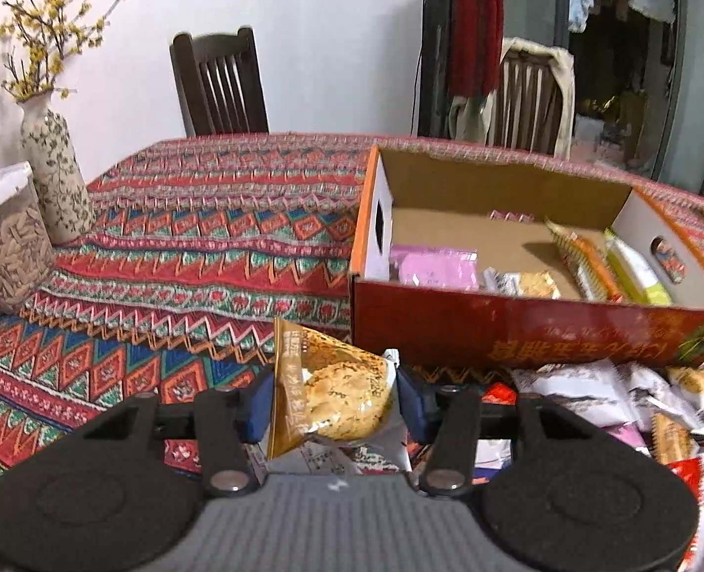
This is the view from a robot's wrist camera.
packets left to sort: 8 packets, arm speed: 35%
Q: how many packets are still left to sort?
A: There are 8 packets left to sort.
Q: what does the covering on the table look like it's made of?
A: It looks like woven or printed fabric.
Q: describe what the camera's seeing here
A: A gripper holds a gold snack packet over a table with a patterned cloth, with a box of snacks and more loose packets nearby.
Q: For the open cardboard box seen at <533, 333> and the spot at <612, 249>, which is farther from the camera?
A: spot at <612, 249>
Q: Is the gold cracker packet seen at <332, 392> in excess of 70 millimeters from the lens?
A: Yes.
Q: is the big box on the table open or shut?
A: open at the top
